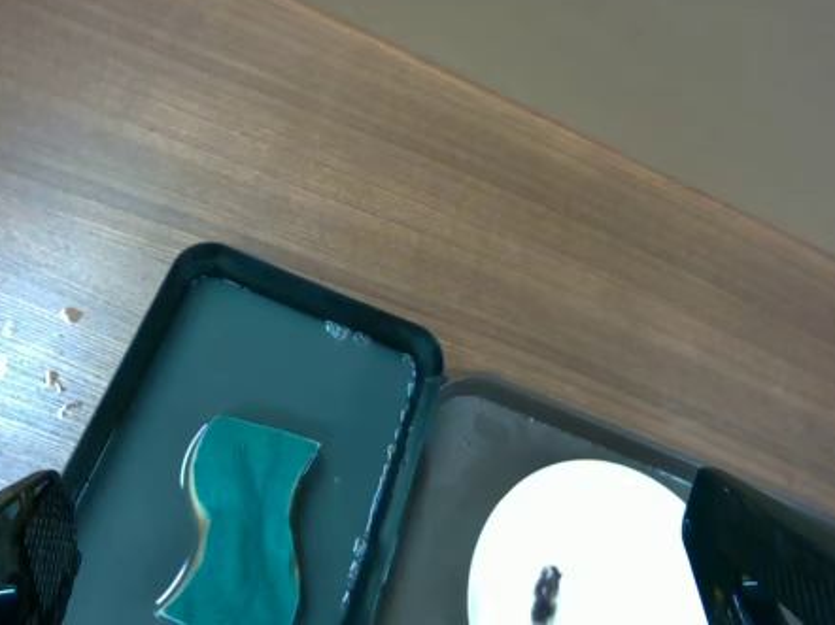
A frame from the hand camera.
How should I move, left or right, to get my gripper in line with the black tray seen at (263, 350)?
That's left.
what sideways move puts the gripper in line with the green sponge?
Probably 7.8 cm to the left.
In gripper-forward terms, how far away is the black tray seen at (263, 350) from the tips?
About 28.3 cm.
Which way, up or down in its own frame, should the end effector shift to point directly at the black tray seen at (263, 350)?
It's down.
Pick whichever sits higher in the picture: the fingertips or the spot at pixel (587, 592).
The fingertips are higher in the picture.
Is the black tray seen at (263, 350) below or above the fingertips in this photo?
In the photo, the black tray seen at (263, 350) is above the fingertips.
